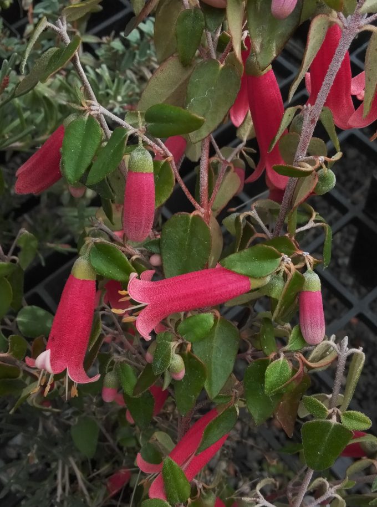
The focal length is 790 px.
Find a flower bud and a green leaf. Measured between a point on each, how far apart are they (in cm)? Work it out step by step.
Flower bud: pixel (138, 195), depth ≈ 19.6 cm
Green leaf: pixel (310, 49), depth ≈ 18.0 cm
Offset across the image ≈ 5.2 cm
Depth offset = 19.6 - 18.0 = 1.6 cm
Straight-line distance = √(offset across the image² + depth offset²) = √(5.2² + 1.6²) = 5.4 cm
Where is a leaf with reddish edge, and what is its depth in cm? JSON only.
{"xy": [291, 404], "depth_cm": 22.6}
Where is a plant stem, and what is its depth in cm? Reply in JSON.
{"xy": [318, 109], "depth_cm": 19.4}
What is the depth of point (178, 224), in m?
0.211
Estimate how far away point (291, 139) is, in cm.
21.8
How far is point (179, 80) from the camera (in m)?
0.209
